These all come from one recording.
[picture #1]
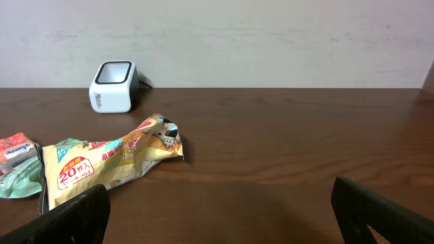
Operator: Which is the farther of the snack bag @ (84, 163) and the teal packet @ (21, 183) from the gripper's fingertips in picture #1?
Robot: teal packet
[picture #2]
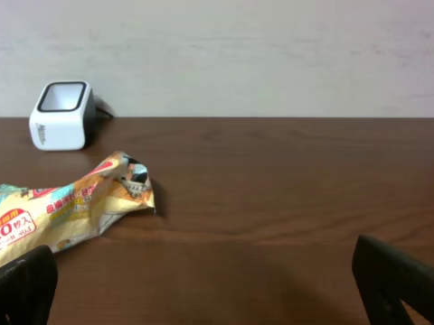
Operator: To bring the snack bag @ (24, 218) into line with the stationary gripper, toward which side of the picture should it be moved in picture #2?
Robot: right
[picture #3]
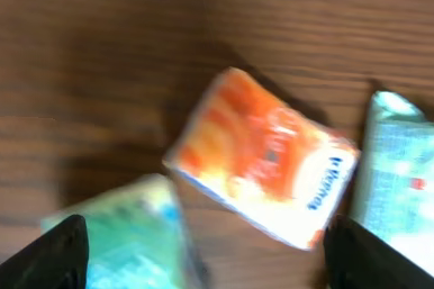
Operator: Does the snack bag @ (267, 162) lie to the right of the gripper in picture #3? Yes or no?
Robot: Yes
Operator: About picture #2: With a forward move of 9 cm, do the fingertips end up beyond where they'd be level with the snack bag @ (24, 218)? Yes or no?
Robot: No
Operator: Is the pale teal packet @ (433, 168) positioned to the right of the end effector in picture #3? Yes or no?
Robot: Yes
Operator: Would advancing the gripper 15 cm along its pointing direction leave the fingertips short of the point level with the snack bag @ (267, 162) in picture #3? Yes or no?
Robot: No
